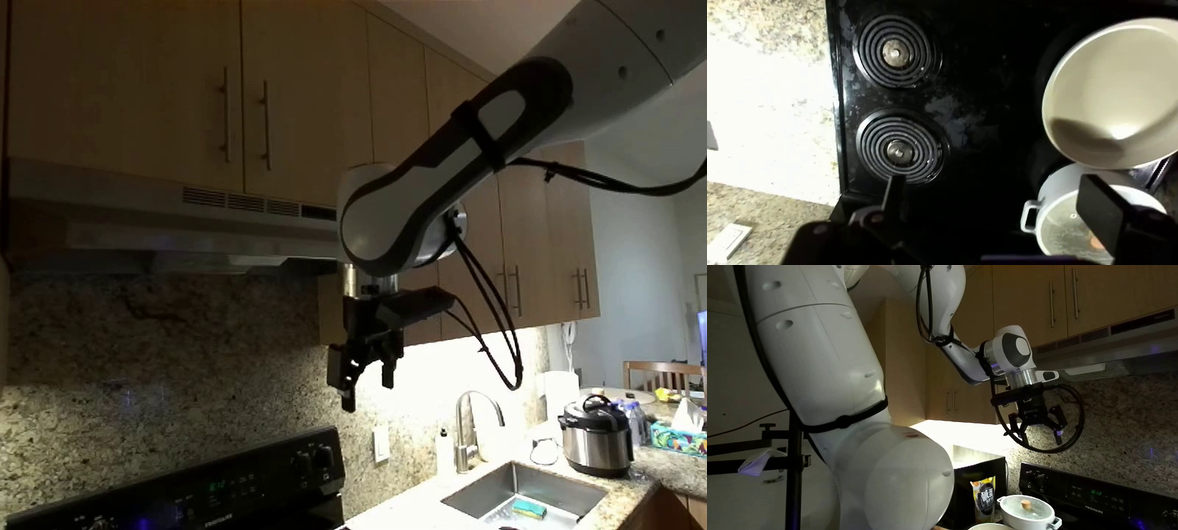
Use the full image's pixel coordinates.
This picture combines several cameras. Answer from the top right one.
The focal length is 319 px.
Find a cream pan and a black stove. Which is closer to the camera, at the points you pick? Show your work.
Cream pan: pixel (1124, 87), depth ≈ 61.1 cm
Black stove: pixel (985, 108), depth ≈ 67.7 cm
Compare the depths: 61.1 < 67.7
Closer to the camera: cream pan
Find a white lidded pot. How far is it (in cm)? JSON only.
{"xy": [1055, 191], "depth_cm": 66.9}
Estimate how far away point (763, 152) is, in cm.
89.6
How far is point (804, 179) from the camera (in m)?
0.925
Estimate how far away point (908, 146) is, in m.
0.751
